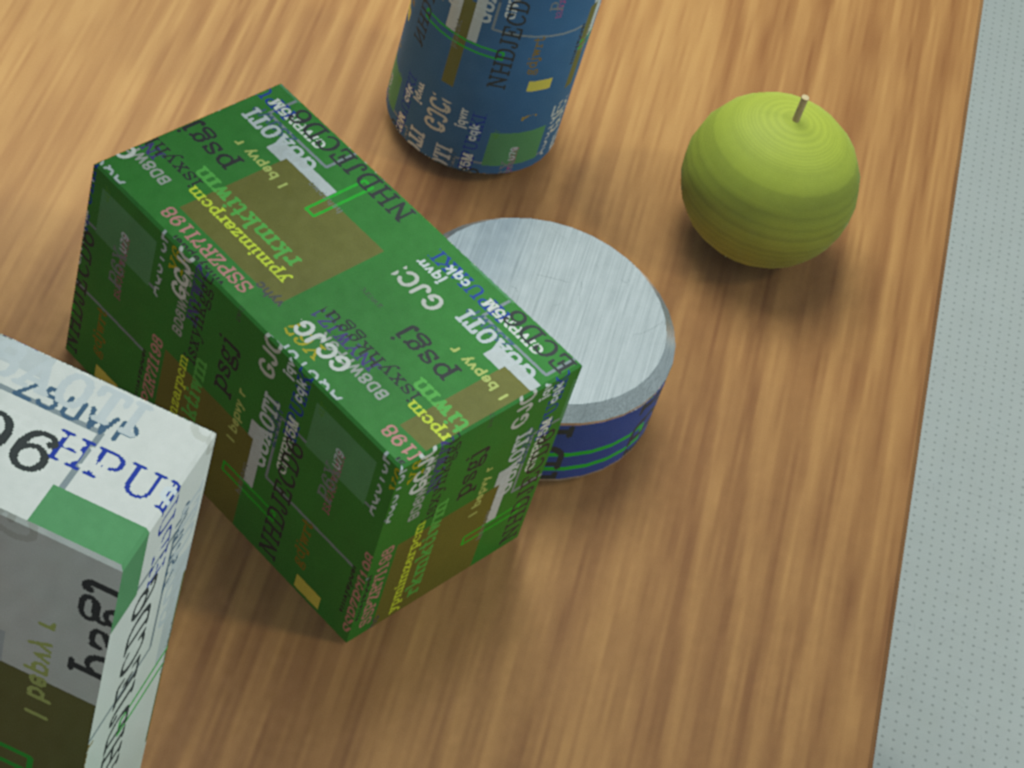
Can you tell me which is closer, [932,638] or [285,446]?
[285,446]

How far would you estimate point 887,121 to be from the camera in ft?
3.010

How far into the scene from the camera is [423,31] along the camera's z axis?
812 millimetres

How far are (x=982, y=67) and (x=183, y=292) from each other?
1.920m

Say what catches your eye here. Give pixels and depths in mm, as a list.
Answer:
- box [318, 354]: 667 mm

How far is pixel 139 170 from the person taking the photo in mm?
697

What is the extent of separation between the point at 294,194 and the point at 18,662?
0.765 feet

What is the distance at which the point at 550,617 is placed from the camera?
72.7 cm

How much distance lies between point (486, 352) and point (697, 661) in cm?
11.8

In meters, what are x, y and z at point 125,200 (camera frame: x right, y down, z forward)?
(-0.107, -0.051, 0.691)

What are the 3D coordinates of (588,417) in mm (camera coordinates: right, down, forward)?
(23, 10, 739)

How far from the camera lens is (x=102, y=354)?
736mm

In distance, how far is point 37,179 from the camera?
796 millimetres

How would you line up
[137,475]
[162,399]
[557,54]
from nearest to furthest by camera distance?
1. [137,475]
2. [162,399]
3. [557,54]

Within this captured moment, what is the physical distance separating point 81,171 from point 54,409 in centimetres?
32.4

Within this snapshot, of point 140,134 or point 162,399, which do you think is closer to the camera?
point 162,399

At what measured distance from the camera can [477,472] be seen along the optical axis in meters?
0.686

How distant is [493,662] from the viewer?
0.712 metres
